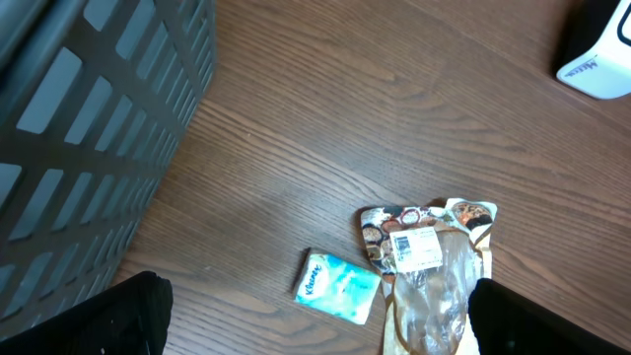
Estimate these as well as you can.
Which side of the grey basket @ <112, 132> do I nudge, left or right, so it ends up farther from the middle of the image?
Right
Which way, right or left, is the correct direction to pan the camera to centre the grey basket @ <112, 132>?
Left
